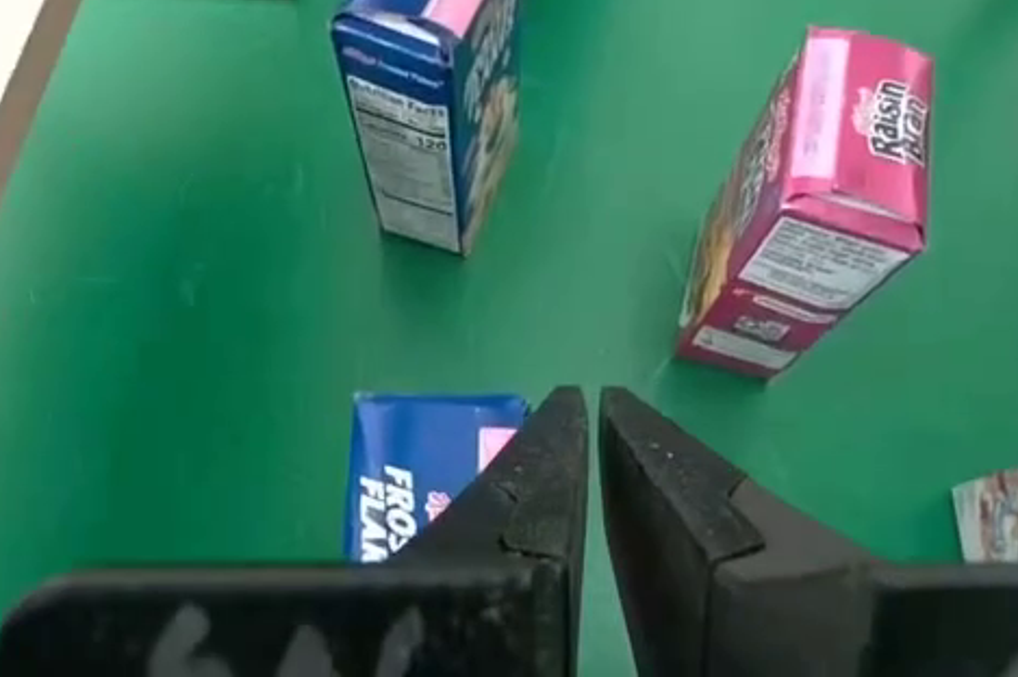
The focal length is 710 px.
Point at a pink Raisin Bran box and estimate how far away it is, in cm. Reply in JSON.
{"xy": [808, 200], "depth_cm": 18.8}
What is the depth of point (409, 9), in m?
0.207
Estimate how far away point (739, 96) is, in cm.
36.0
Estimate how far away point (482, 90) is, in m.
0.249
